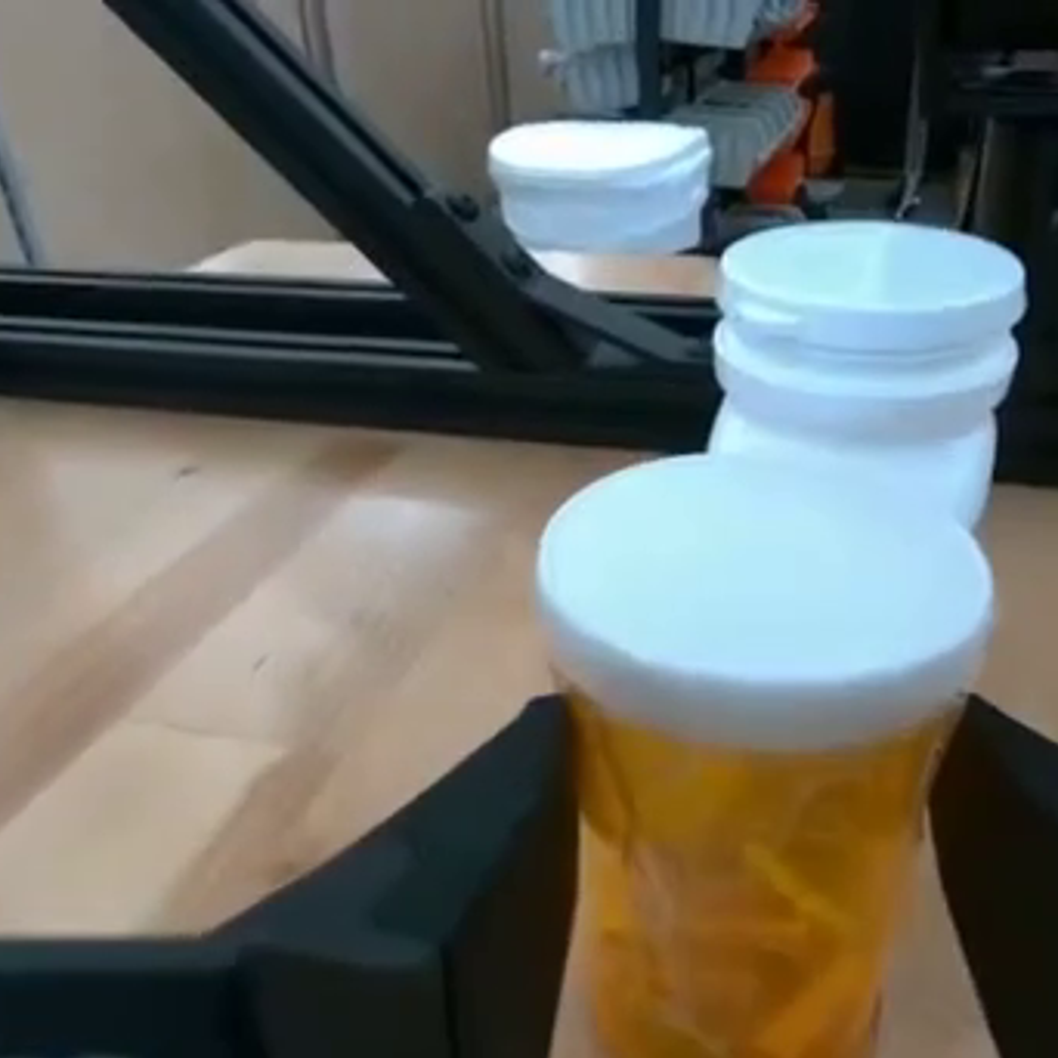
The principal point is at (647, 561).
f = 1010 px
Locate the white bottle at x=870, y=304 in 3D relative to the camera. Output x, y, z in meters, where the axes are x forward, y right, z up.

[0.113, 0.024, 0.029]

